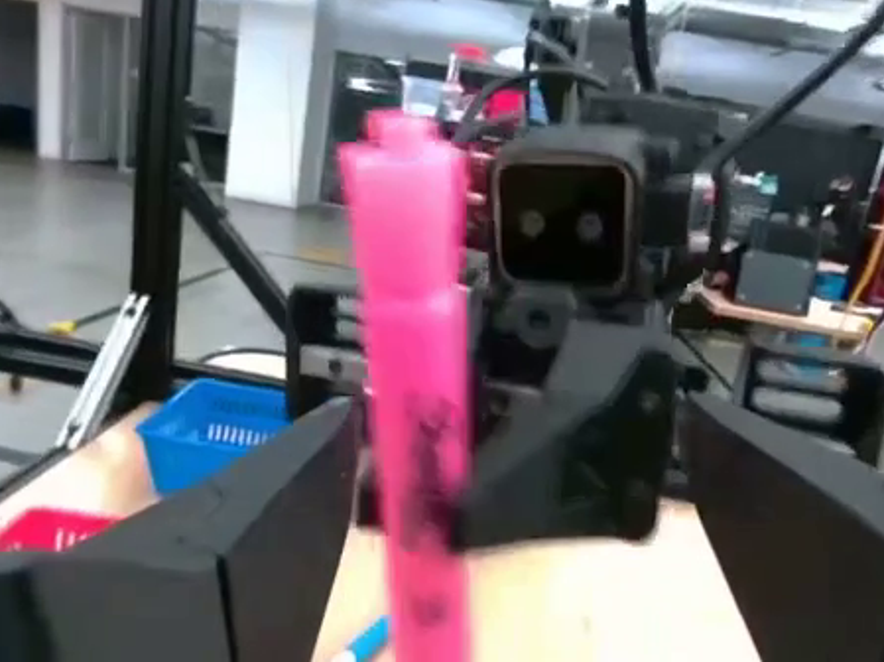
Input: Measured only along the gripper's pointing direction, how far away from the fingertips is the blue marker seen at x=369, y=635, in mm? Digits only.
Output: 186
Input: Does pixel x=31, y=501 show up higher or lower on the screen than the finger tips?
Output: lower
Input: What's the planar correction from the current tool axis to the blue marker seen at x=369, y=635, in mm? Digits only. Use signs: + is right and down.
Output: (-61, 256)
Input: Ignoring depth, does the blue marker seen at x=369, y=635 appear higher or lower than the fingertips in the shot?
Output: lower
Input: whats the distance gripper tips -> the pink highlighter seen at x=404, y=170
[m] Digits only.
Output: 0.045
